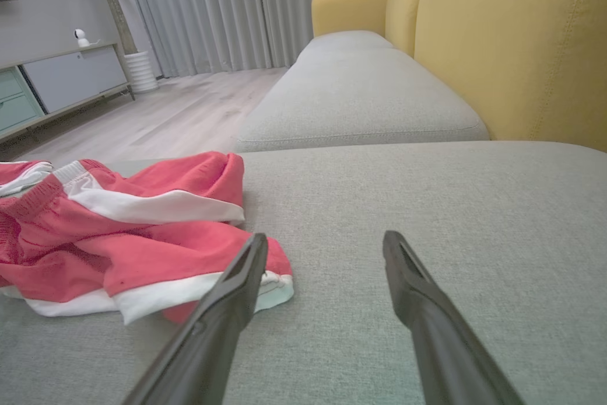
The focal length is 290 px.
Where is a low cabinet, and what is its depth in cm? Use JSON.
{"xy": [34, 84], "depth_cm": 177.8}
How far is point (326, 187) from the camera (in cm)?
31.3
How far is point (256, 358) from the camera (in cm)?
17.3
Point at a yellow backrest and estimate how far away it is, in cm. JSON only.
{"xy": [531, 60], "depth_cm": 47.5}
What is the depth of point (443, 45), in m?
0.920
